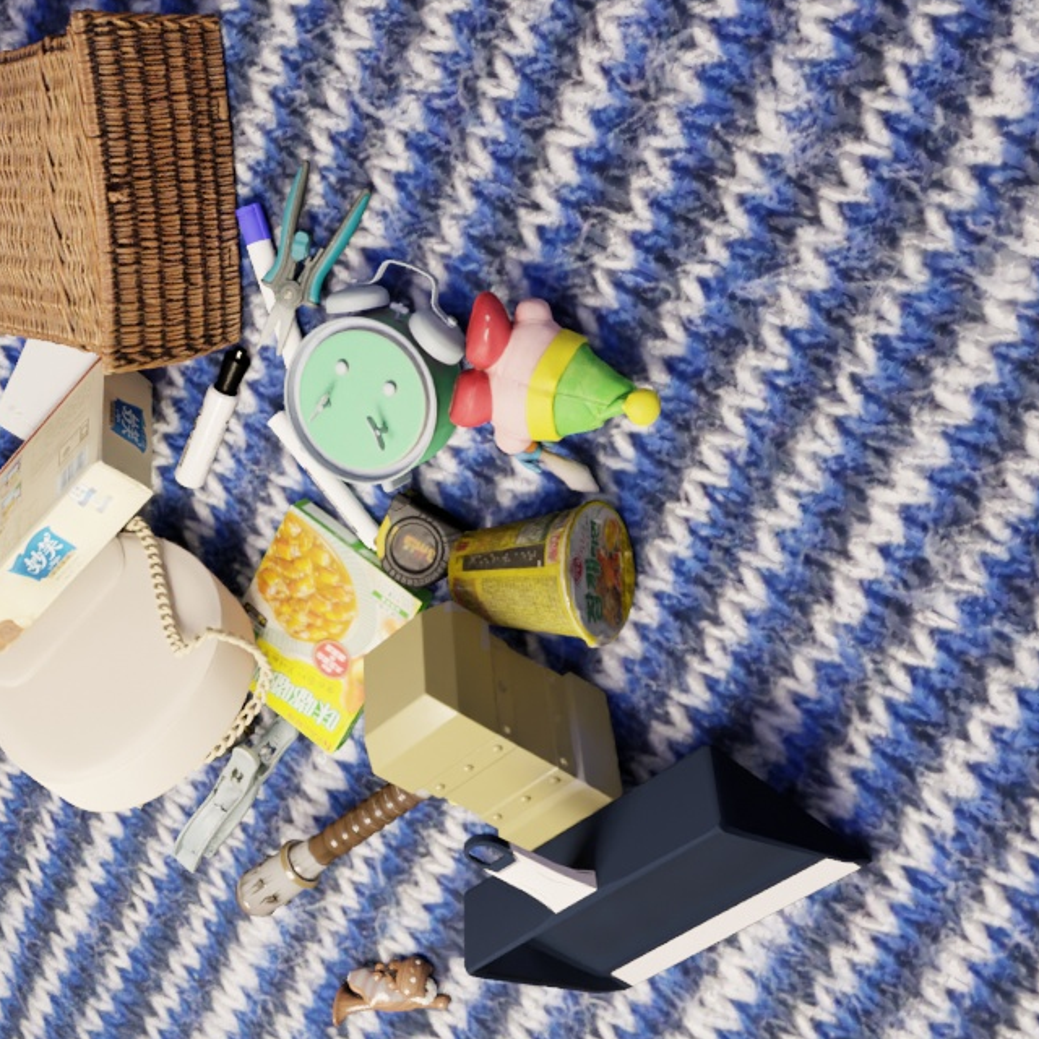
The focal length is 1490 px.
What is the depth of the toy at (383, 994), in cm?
124.3
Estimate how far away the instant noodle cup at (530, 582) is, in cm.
105.5
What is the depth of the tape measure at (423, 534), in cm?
112.2
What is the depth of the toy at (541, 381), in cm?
101.7
